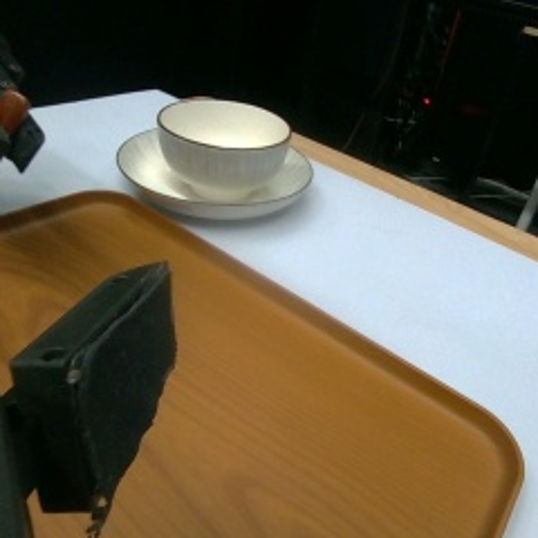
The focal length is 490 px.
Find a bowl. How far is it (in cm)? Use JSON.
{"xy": [225, 128], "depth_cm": 46.7}
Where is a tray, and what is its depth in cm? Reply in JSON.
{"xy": [312, 442], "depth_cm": 25.5}
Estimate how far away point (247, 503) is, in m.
0.222
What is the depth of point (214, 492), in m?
0.224
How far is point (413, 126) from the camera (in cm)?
197.6
